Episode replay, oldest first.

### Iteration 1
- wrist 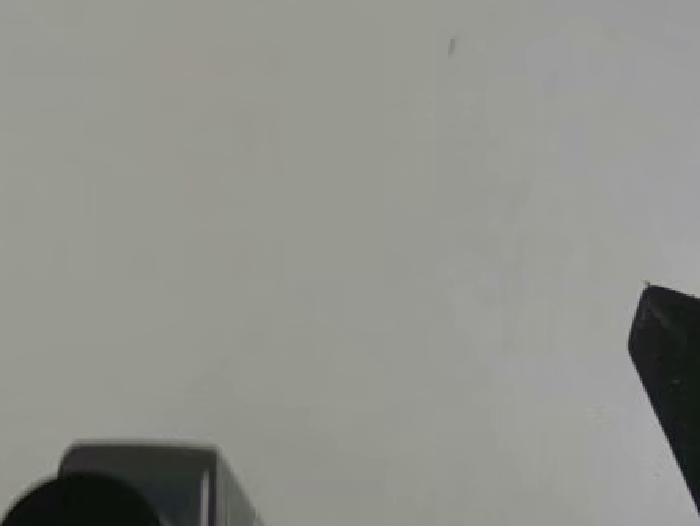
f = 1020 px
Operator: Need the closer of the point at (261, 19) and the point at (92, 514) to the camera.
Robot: the point at (92, 514)

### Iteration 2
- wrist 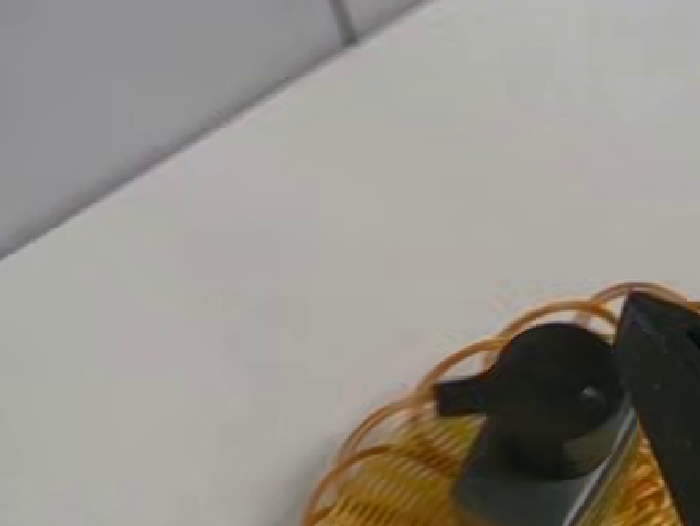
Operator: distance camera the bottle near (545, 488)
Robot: around 29.6 centimeters
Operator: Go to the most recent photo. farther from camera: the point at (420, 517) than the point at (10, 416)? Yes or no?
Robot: no
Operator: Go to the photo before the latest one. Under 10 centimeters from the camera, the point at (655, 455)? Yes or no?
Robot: no
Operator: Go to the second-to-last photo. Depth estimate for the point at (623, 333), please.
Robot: around 31.8 centimeters
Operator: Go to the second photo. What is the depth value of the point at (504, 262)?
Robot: around 45.9 centimeters
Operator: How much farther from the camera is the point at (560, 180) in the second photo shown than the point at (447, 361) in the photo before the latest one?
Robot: 15.6 centimeters
